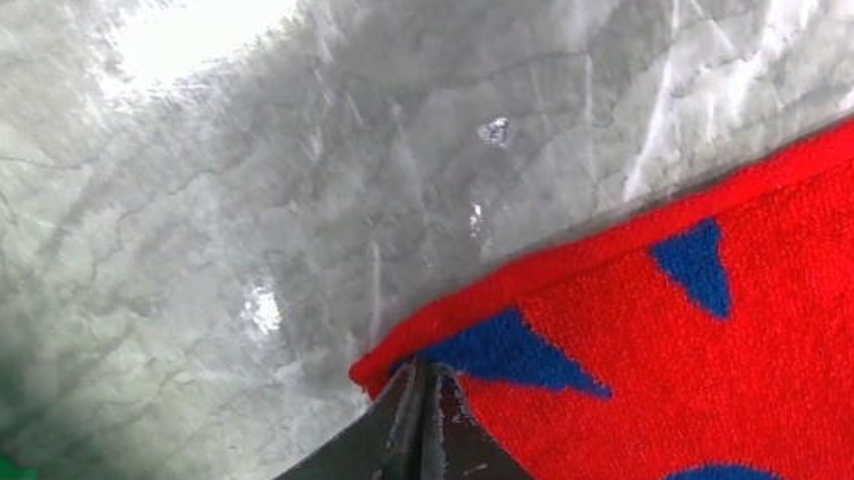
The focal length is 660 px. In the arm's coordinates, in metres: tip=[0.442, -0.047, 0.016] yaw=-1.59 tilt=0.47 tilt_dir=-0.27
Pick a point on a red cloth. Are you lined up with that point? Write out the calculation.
Red cloth: pixel (778, 340)
Spot straight below the gripper: (426, 370)
Gap right in the picture: about 0.086 m
Gap up in the picture: about 0.004 m
Picture right, in the arm's axes = (cos(yaw), sin(yaw)) = (cos(-1.59), sin(-1.59)) = (-0.019, -1.000)
Picture up, in the arm's axes = (-sin(yaw), cos(yaw)) = (1.000, -0.019)
Move = gap right * picture right + gap up * picture up = 0.086 * (-0.019, -1.000) + 0.004 * (1.000, -0.019) = (0.002, -0.086) m
Target = tip + move = (0.442, -0.047) + (0.002, -0.086) = (0.444, -0.133) m
Length of the move = sqrt(0.002^2 + (-0.086)^2) = 0.086 m
Lined up (within 0.02 m)? 0.086 >= 0.02, so no
